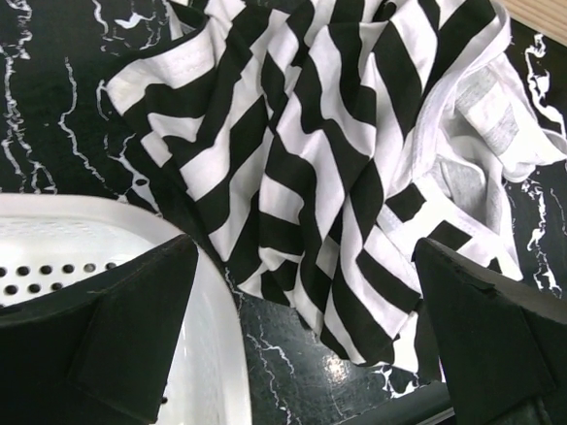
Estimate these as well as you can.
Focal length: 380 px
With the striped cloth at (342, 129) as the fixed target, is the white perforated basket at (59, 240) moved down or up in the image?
up
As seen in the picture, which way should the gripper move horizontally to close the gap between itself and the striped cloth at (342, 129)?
right
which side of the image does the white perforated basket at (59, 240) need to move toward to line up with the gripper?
right
